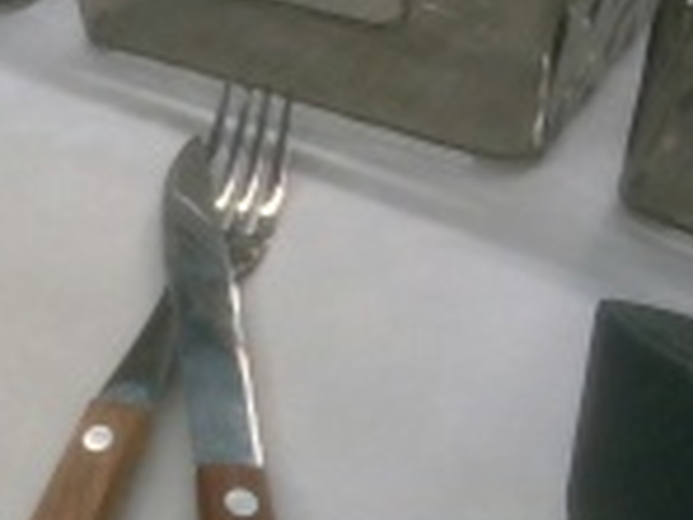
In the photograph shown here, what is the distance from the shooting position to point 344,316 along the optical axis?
0.760 ft

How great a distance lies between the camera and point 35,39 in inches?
12.77

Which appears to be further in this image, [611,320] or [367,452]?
[367,452]

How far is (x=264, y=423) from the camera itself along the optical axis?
0.210 metres

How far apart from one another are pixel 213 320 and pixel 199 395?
0.071 ft

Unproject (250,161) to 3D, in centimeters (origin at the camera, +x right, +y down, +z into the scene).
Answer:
(-2.6, -2.6, 27.1)

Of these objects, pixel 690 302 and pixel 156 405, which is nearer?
pixel 156 405

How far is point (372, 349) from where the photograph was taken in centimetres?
22.5

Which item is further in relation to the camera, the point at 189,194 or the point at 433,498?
the point at 189,194

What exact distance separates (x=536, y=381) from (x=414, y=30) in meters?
0.089

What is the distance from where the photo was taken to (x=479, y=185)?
26.4 centimetres

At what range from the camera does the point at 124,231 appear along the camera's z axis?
10.02 inches

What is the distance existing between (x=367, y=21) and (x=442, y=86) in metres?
0.024

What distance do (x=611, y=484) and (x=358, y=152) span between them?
0.181 metres

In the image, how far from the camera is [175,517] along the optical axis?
0.191 m

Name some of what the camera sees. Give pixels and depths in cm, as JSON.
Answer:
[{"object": "wooden-handled fork", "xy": [236, 185], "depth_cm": 26.5}]

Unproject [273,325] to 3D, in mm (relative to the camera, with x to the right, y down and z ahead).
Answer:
(-17, 15, 230)

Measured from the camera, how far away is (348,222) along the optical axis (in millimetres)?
255
